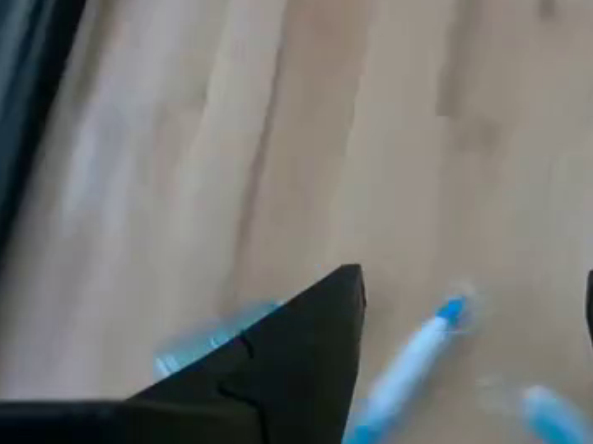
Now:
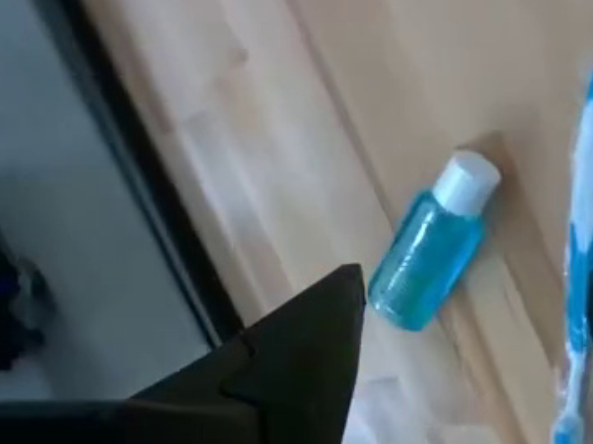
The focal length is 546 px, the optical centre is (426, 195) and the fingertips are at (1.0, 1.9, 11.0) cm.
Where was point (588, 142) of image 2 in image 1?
[420, 345]
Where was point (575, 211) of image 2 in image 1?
[382, 391]
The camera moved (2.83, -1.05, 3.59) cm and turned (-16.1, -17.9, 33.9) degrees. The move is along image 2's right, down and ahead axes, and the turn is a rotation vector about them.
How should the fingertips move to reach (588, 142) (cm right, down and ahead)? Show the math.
Same point in image 1: (420, 345)
Lens distortion: small
With the camera's turn undone = (420, 345) rotated by (16.1, 17.9, -33.9) degrees = (628, 126)
Parallax in x = 628 - 588 = 40 px
Pixels from centre = 628 - 426 = 202 px
Depth = (focal length * move right - pixels from centre * move ahead) / parallax = (546 * 2.83 - 202 * 3.59) / 40 = (1545.18 - 725.18) / 40 = 820 / 40 = 20.5 cm
Right of the camera = (x - centre x) * depth / focal length = (588 - 426) * 20.5 / 546 = 6.1 cm
Down from the camera = (y - centre y) * depth / focal length = (142 - 195) * 20.5 / 546 = -2.0 cm
From the fingertips = (right, down, depth) - fingertips = (6.1, -2.0, 20.5) - (1.0, 1.9, 11.0) = (5.1, -3.9, 9.5) cm
Is that point where the fingertips would close? no
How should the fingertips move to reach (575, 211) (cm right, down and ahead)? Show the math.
Same point in image 1: (382, 391)
Lens distortion: small
With the camera's turn undone = (382, 391) rotated by (16.1, 17.9, -33.9) degrees = (617, 184)
Parallax in x = 617 - 575 = 42 px
Pixels from centre = 617 - 426 = 191 px
Depth = (focal length * move right - pixels from centre * move ahead) / parallax = (546 * 2.83 - 191 * 3.59) / 42 = (1545.18 - 685.69) / 42 = 859.49 / 42 = 20.5 cm
Right of the camera = (x - centre x) * depth / focal length = (575 - 426) * 20.5 / 546 = 5.6 cm
Down from the camera = (y - centre y) * depth / focal length = (211 - 195) * 20.5 / 546 = 0.6 cm
From the fingertips = (right, down, depth) - fingertips = (5.6, 0.6, 20.5) - (1.0, 1.9, 11.0) = (4.6, -1.3, 9.5) cm
Is that point where the fingertips would close? no
